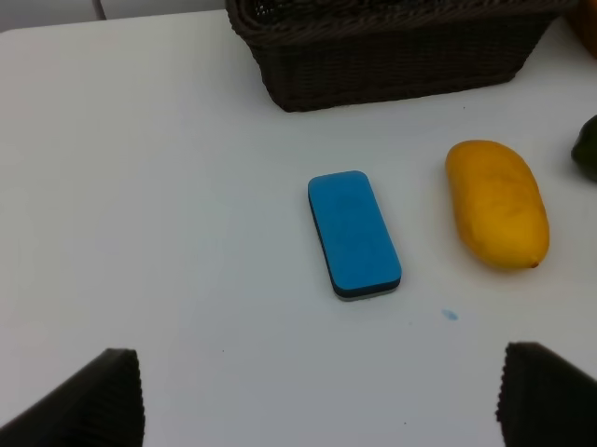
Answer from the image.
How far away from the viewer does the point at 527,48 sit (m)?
~0.495 m
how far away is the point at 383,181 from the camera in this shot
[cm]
~46.6 cm
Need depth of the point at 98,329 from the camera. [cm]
~39.8 cm
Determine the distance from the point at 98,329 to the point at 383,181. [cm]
~24.5 cm
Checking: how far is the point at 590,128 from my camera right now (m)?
~0.444 m
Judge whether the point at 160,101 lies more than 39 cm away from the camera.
Yes
